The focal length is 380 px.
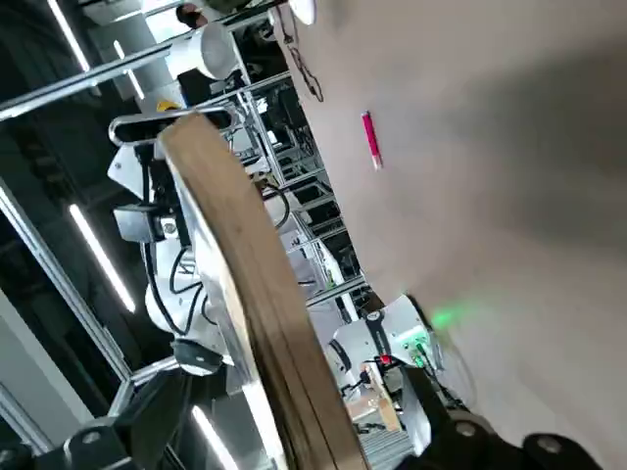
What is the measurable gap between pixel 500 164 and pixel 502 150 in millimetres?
19

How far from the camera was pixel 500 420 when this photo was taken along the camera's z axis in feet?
2.57

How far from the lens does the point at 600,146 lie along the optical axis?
1.001 ft

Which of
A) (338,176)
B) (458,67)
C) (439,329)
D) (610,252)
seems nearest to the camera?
(610,252)

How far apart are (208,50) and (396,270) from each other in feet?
2.46

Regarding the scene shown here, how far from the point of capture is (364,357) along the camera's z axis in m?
1.07

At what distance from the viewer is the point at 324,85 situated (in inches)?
41.44

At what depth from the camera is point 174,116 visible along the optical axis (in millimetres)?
374

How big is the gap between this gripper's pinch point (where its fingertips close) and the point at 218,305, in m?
0.04

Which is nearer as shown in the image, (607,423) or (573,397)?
(607,423)

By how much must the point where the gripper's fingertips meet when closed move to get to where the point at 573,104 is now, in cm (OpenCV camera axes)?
(22.4, -16.5, 15.8)

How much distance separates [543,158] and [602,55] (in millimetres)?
111

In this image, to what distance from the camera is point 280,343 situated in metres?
0.10

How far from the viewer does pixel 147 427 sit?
0.11 metres

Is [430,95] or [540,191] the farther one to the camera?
[430,95]

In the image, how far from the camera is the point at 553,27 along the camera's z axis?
0.996 ft

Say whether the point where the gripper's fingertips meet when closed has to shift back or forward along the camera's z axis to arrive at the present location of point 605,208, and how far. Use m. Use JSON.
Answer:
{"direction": "forward", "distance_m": 0.168}

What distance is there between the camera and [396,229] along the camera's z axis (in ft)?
3.12

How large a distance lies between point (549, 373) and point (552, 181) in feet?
0.99

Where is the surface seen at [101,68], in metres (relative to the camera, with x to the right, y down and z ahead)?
(-0.699, -0.553, 1.232)

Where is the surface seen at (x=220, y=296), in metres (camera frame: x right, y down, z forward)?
(-0.035, 0.022, 0.141)

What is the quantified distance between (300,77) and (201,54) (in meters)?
0.58

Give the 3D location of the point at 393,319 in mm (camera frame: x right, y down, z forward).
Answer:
(219, 232, 1061)

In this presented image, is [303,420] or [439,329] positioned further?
[439,329]

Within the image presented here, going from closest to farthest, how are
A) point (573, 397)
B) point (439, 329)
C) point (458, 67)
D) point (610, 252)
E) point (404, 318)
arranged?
point (610, 252), point (458, 67), point (573, 397), point (439, 329), point (404, 318)

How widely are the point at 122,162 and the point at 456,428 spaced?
0.39 m

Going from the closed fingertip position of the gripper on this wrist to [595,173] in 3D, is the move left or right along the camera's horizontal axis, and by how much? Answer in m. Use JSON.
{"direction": "right", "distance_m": 0.247}
